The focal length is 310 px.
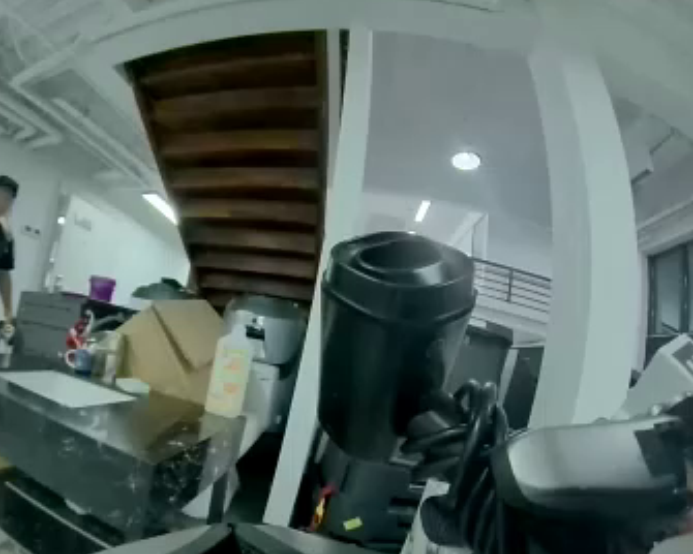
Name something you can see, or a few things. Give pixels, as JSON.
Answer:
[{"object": "hair dryer", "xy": [398, 350]}]

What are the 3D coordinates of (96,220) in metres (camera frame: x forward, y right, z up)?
(2.923, -2.759, 0.851)

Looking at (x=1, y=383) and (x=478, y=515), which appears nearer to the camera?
(x=478, y=515)

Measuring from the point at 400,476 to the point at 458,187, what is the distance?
1.99 metres

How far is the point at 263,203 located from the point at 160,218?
2453 millimetres

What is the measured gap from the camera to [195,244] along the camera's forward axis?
2831 mm

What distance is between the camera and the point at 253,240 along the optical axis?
2732mm

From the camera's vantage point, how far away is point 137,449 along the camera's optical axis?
36.3 centimetres

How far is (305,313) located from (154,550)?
2221 mm

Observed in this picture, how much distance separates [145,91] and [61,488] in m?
2.52

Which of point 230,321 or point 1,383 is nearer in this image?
point 1,383

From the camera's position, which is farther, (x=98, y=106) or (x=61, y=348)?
(x=98, y=106)

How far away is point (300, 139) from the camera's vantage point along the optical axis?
7.046ft

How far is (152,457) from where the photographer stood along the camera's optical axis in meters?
0.35

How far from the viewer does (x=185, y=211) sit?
2.55m

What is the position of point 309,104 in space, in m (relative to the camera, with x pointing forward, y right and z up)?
(1.957, -0.171, 1.078)

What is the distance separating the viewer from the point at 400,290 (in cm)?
12.9

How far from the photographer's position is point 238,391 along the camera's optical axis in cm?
76.8
